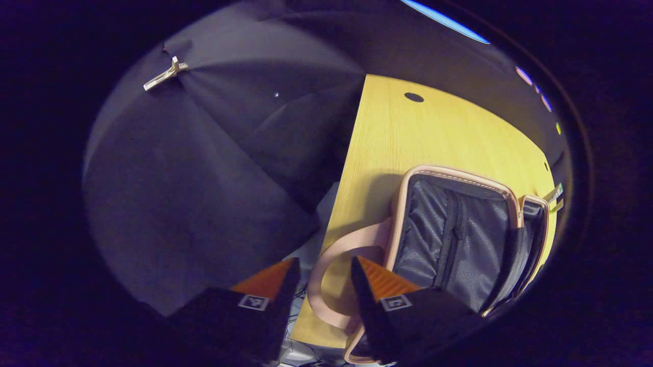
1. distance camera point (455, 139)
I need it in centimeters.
22.9 cm
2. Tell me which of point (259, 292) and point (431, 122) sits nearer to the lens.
Point (259, 292)
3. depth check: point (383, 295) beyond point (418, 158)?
Nope
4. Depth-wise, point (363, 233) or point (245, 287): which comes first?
Point (245, 287)
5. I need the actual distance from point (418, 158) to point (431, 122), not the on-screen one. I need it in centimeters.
11.4 cm
